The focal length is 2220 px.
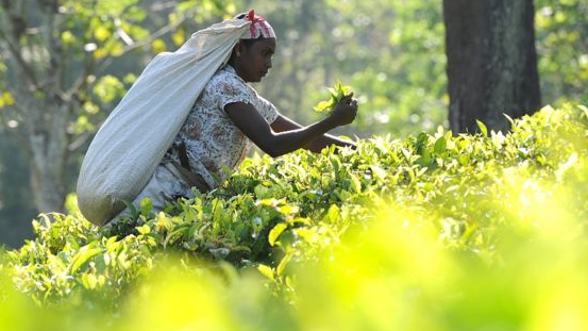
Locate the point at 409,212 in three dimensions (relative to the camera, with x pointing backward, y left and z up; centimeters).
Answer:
(-525, -27, -11)

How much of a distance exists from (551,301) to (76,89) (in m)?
24.5

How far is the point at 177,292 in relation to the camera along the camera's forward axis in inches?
79.8

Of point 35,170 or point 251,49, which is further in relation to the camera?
point 35,170

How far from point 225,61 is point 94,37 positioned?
18910 mm

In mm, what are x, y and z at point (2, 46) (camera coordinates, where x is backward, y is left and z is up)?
(-55105, 7226, 2954)

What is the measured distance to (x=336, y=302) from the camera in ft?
7.43

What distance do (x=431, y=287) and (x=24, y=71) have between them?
78.9 ft

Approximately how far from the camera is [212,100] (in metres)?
10.1

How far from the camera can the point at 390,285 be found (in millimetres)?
2298

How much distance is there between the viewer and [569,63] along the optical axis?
40.7 metres

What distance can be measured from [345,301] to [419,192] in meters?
4.10

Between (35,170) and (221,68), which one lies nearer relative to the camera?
(221,68)

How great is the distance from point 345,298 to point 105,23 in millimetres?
23930

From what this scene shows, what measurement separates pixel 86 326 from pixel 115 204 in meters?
7.57

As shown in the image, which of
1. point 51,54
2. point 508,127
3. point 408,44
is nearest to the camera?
point 508,127

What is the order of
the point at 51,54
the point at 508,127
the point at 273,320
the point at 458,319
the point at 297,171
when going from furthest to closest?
the point at 51,54
the point at 508,127
the point at 297,171
the point at 273,320
the point at 458,319

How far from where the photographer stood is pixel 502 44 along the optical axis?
47.1 feet

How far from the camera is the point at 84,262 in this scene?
6700 millimetres

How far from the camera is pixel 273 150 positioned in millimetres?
9493

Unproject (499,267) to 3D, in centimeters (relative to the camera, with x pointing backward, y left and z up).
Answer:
(-248, -23, -11)

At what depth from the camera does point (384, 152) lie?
8459 millimetres

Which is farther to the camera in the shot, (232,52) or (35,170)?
(35,170)
